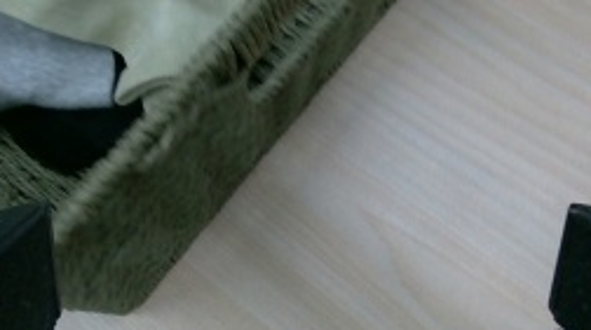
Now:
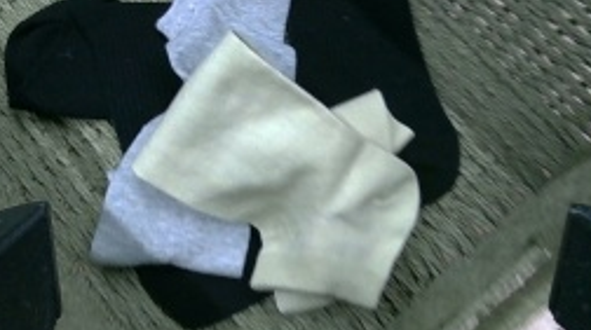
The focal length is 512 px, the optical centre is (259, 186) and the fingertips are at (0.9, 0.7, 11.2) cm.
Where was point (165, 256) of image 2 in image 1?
[24, 93]
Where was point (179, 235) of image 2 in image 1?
[35, 68]
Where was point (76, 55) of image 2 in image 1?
out of view
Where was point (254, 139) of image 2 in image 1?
out of view
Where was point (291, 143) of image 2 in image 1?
out of view
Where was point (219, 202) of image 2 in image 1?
[62, 14]
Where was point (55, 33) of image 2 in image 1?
out of view
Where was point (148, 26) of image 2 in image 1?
out of view
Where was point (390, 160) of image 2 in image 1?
out of view
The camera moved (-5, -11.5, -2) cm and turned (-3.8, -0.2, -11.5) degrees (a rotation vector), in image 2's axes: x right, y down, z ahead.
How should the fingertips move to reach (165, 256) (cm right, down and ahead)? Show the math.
Match in image 1: (24, 93)
Lens distortion: small
Without the rotation = (24, 93) rotated by (3.8, 0.2, 11.5) degrees = (49, 12)
Parallax in y = 12 - 256 = -244 px
Pixels from centre = 12 - 186 = -174 px
Depth = (focal length * move down - pixels from centre * move ahead) / parallax = (512 * (-11.5) - (-174) * (-2)) / (-244) = (-5888 - 348) / (-244) = -6236 / (-244) = 25.6 cm
Right of the camera = (x - centre x) * depth / focal length = (165 - 259) * 25.6 / 512 = -4.7 cm
Down from the camera = (y - centre y) * depth / focal length = (256 - 186) * 25.6 / 512 = 3.5 cm
From the fingertips = (right, down, depth) - fingertips = (-4.7, 3.5, 25.6) - (0.9, 0.7, 11.2) = (-5.6, 2.8, 14.4) cm
Between the fingers? no
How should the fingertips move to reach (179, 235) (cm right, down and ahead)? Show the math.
Match in image 1: (35, 68)
Lens distortion: small
Without the rotation = (35, 68) rotated by (3.8, 0.2, 11.5) degrees = (64, -11)
Parallax in y = -11 - 235 = -246 px
Pixels from centre = -11 - 186 = -197 px
Depth = (focal length * move down - pixels from centre * move ahead) / parallax = (512 * (-11.5) - (-197) * (-2)) / (-246) = (-5888 - 394) / (-246) = -6282 / (-246) = 25.5 cm
Right of the camera = (x - centre x) * depth / focal length = (179 - 259) * 25.5 / 512 = -4.0 cm
Down from the camera = (y - centre y) * depth / focal length = (235 - 186) * 25.5 / 512 = 2.4 cm
From the fingertips = (right, down, depth) - fingertips = (-4.0, 2.4, 25.5) - (0.9, 0.7, 11.2) = (-4.9, 1.7, 14.3) cm
Between the fingers? no
